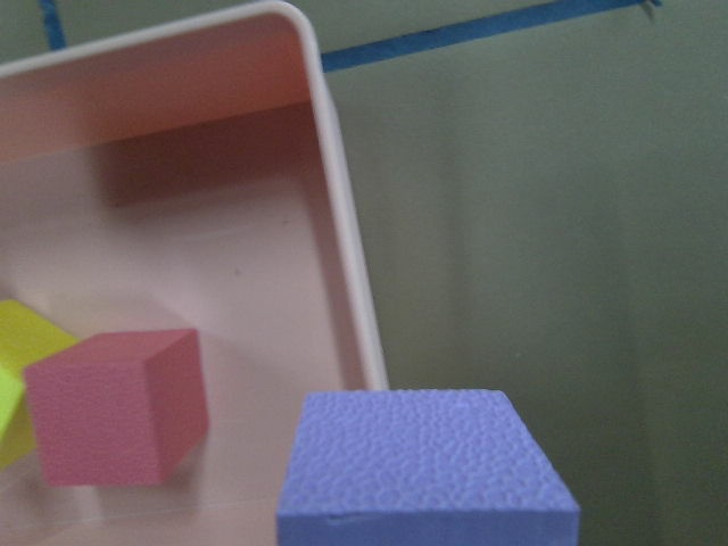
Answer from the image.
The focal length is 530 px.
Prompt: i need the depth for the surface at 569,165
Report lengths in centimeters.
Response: 27.5 centimetres

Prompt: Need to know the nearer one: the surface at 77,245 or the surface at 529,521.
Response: the surface at 529,521

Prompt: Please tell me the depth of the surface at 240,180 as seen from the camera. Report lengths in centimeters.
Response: 29.2 centimetres

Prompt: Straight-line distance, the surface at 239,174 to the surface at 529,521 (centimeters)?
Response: 24.2 centimetres

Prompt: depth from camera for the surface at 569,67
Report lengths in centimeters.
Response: 26.9 centimetres

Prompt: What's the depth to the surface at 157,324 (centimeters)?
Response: 30.7 centimetres

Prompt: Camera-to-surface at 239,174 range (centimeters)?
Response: 29.1 centimetres

